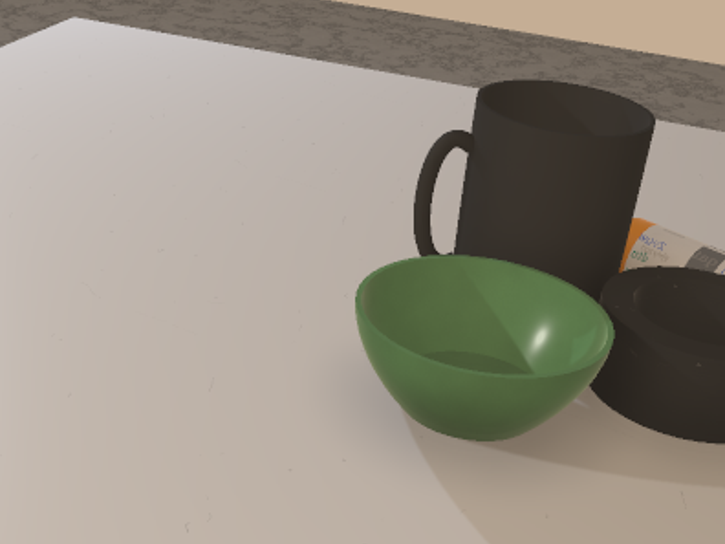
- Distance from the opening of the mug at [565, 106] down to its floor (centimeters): 12.5 centimetres
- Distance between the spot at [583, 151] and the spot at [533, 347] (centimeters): 10.7 centimetres
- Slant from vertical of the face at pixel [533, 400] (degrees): 19°
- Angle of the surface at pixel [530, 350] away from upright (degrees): 35°
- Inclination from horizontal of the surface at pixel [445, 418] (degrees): 56°
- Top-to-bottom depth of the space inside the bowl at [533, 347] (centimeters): 4.7 centimetres
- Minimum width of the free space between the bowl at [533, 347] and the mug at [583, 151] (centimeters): 0.6 centimetres
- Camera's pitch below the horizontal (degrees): 25°
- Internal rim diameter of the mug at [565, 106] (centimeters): 9.4 centimetres
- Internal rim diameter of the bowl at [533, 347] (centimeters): 12.3 centimetres
